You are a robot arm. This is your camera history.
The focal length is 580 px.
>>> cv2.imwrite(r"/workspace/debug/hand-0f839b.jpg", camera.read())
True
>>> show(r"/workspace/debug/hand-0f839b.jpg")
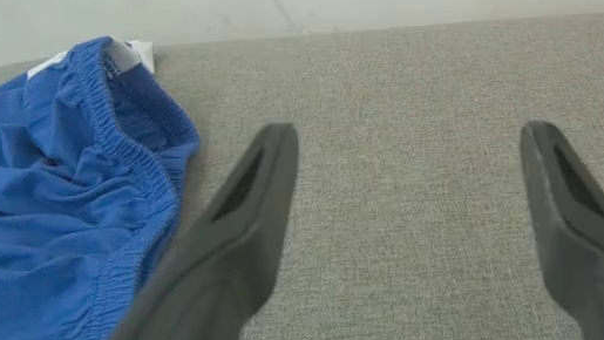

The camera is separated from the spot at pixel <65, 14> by 65.1cm.
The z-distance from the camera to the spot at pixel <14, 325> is 26.4cm.
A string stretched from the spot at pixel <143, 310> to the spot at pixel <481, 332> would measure 19.5cm.
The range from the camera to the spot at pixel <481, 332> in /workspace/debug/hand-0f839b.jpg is 24.1cm.
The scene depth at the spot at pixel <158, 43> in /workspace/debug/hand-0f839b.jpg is 66.3cm.
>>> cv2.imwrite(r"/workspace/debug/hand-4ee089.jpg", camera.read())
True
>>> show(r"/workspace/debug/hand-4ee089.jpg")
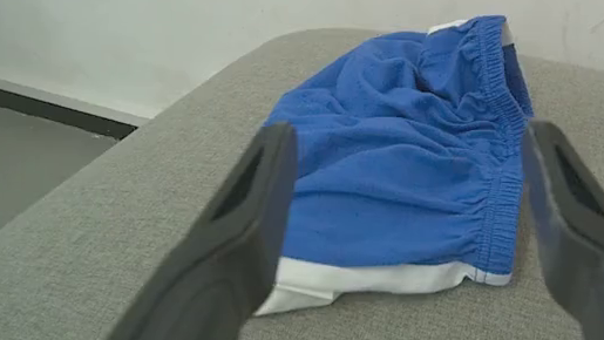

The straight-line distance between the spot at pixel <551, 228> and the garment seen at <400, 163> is 22.5cm.
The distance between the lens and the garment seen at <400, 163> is 30.6cm.
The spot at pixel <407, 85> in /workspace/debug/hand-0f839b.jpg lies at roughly 38.0cm from the camera.
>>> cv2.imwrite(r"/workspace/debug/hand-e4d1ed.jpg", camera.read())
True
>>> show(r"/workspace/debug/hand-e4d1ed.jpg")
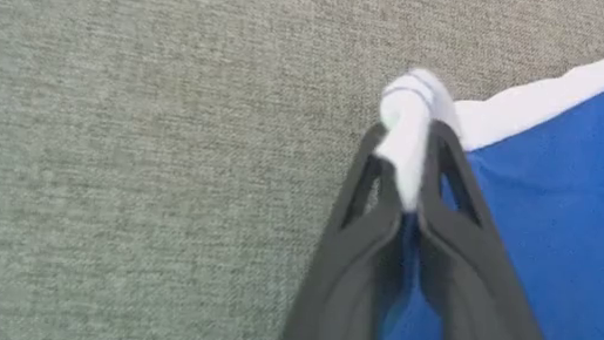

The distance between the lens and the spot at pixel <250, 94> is 15.8cm.
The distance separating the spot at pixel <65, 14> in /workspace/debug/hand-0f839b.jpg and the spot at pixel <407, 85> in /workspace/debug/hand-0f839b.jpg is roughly 43.0cm.
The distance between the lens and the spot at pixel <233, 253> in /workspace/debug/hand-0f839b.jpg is 8.2cm.
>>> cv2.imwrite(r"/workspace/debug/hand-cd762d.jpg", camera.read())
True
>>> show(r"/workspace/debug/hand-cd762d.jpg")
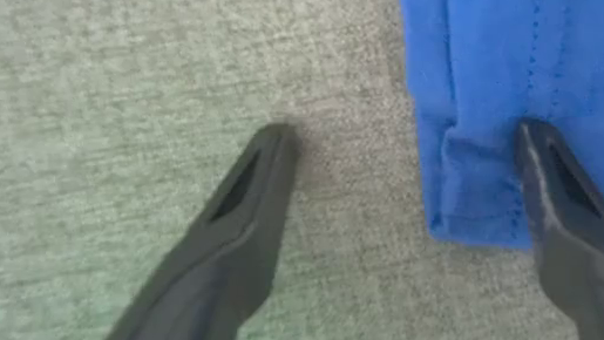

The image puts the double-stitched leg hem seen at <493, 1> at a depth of 8.9cm.
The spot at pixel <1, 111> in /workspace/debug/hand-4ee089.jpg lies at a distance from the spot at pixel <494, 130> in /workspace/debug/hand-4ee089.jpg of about 116.4cm.
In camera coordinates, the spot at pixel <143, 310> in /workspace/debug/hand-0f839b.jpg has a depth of 7.6cm.
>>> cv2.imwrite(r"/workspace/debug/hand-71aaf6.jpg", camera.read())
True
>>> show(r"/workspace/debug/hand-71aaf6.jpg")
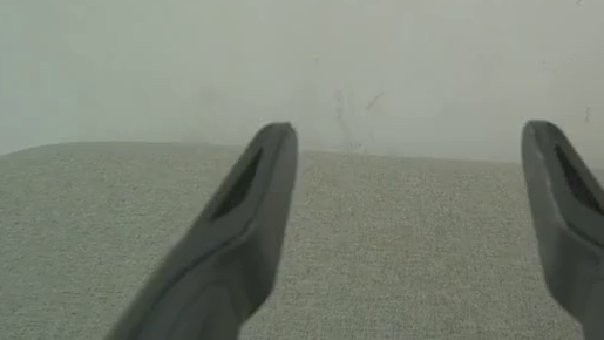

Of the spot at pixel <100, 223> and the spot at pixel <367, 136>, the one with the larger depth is the spot at pixel <367, 136>.
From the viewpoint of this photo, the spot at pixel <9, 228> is 43.5cm away.
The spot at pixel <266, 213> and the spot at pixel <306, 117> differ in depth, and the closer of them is the spot at pixel <266, 213>.
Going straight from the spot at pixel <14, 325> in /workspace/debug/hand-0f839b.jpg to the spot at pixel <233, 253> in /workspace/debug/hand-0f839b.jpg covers 21.3cm.
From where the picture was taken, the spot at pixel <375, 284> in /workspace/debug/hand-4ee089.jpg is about 28.2cm away.
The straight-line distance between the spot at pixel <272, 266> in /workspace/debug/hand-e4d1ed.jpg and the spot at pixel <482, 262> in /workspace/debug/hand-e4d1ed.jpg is 8.3cm.
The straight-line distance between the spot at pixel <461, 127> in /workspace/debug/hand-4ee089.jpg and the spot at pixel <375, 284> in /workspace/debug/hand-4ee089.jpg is 12.3cm.
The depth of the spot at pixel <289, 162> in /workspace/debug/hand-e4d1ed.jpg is 15.6cm.
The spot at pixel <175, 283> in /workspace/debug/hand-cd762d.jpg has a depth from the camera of 7.8cm.
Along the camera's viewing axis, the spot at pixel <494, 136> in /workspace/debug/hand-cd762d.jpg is 9.3cm out.
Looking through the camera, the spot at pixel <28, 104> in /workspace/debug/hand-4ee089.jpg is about 123.6cm away.
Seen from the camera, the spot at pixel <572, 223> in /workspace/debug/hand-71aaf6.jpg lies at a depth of 7.6cm.
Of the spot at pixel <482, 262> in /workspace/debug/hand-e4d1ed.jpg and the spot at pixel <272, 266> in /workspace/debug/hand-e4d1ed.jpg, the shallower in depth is the spot at pixel <482, 262> in /workspace/debug/hand-e4d1ed.jpg.
